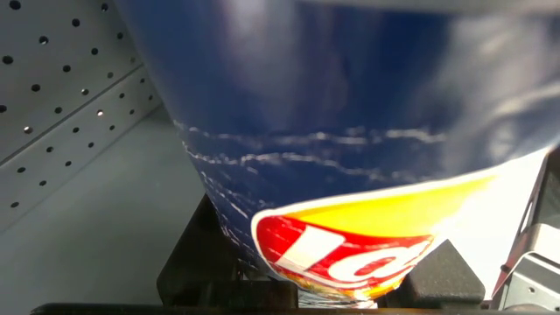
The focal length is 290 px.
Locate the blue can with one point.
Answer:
[351,131]

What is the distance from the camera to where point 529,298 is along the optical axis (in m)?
0.39
